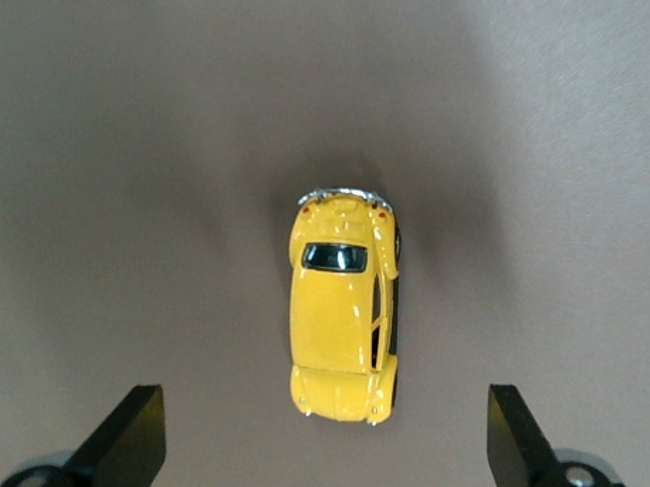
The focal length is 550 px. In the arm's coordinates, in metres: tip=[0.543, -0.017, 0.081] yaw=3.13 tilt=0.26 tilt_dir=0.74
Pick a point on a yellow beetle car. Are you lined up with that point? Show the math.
Yellow beetle car: pixel (346, 242)
Where the gripper would land: (362, 310)
Gap right in the image ~ -0.007 m
Gap up in the image ~ 0.025 m
Image right, in the arm's axes = (cos(yaw), sin(yaw)) = (cos(3.13), sin(3.13)) = (-1.000, 0.012)
Image up, in the arm's axes = (-sin(yaw), cos(yaw)) = (-0.012, -1.000)
Move = gap right * image right + gap up * image up = -0.007 * (-1.000, 0.012) + 0.025 * (-0.012, -1.000) = (0.007, -0.025) m
Target = tip + move = (0.543, -0.017) + (0.007, -0.025) = (0.550, -0.042) m
Distance to move = sqrt(0.007**2 + (-0.025)**2) = 0.026 m
Lined up (within 0.02 m)? 0.026 >= 0.02, so no
